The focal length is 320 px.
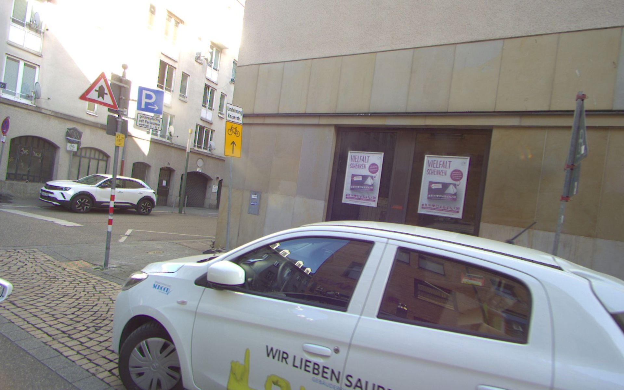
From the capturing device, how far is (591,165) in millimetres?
3876

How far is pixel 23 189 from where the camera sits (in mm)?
12921

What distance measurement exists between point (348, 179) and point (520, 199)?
8.26 ft

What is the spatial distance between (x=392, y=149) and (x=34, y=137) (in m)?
15.4

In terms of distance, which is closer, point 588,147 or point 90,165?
point 588,147

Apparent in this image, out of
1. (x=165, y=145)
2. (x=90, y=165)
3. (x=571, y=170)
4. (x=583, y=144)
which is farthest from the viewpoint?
(x=165, y=145)

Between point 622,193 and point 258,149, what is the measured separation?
5.39 m

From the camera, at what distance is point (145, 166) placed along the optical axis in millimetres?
18234

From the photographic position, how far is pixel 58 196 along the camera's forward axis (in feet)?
38.0

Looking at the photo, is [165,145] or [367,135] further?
[165,145]

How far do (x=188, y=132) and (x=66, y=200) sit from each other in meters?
9.49

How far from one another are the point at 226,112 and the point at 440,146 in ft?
12.2

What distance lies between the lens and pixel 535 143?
4.16 metres

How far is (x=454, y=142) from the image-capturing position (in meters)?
4.77

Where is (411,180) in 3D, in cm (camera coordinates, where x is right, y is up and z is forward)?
(154, 35, 502)

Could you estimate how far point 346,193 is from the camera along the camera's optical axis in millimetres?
5537

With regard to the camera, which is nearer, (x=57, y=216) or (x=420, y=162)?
(x=420, y=162)

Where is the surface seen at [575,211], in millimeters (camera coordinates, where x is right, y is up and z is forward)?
(3206, -87, 3919)

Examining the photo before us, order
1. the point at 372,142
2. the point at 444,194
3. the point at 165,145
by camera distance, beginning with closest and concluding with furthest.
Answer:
the point at 444,194
the point at 372,142
the point at 165,145

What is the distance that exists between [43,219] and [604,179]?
41.0ft

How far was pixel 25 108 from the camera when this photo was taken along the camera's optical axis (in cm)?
1265

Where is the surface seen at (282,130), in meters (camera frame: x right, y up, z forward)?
(-0.59, 1.34, 6.06)

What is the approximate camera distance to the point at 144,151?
57.8ft
